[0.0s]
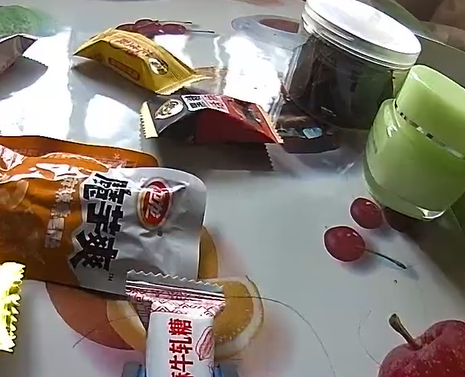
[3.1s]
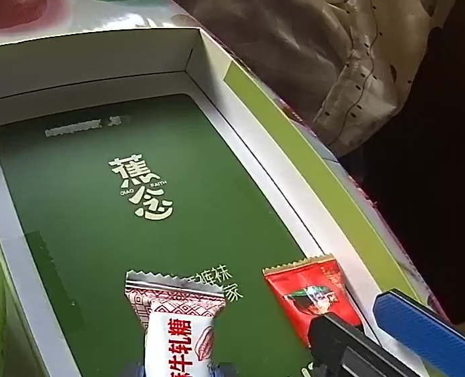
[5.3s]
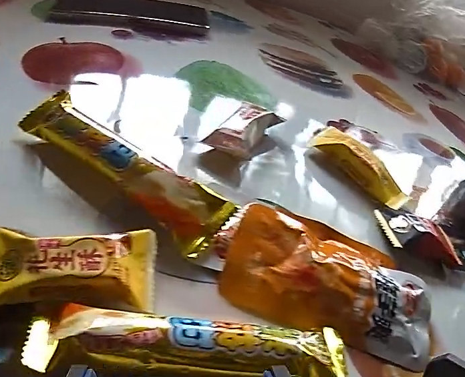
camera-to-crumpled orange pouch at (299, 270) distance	7.5 in
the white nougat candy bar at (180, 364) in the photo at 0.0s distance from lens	4.2 in
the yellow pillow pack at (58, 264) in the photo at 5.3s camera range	5.8 in
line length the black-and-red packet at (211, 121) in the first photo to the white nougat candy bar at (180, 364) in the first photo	4.5 in
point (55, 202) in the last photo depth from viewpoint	7.6 in
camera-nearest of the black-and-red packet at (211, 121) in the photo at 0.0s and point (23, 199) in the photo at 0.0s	point (23, 199) in the photo at 0.0s
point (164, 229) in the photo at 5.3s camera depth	7.9 in
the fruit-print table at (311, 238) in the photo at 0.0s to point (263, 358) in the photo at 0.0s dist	2.3 in
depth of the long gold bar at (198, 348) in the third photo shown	5.5 in
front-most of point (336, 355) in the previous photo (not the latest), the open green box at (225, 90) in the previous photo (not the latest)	point (336, 355) in the previous photo (not the latest)
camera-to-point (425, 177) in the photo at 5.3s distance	13.0 in
